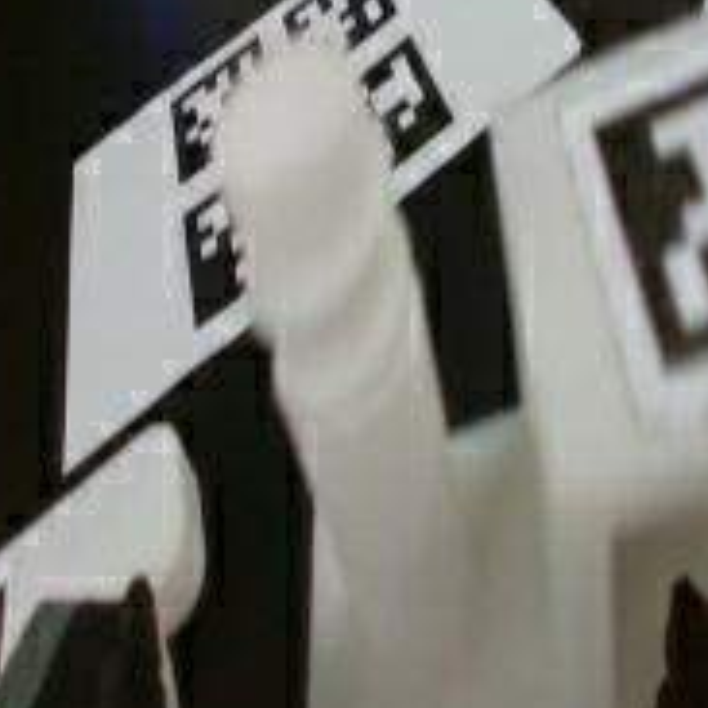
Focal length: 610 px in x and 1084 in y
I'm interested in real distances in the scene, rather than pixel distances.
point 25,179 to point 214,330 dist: 169 mm
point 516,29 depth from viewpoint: 245 mm
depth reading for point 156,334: 239 mm
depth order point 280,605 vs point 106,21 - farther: point 106,21
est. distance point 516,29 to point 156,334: 159 mm
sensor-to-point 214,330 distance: 228 mm
